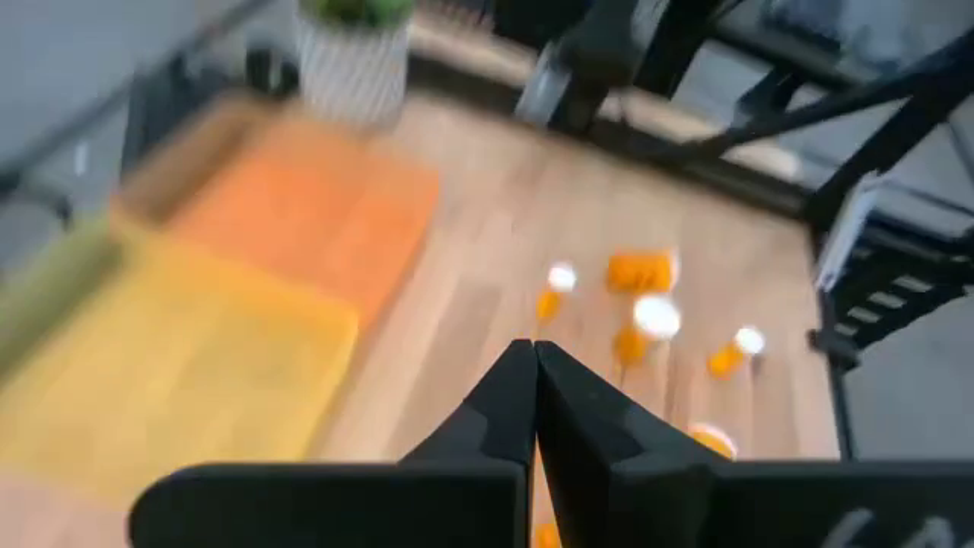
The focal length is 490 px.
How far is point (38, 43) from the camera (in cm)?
181.3
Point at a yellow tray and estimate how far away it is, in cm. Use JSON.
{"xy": [174, 356], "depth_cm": 41.8}
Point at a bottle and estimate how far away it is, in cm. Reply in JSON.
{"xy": [738, 352], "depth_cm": 47.4}
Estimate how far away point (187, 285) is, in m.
0.454
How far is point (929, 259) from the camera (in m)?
0.669
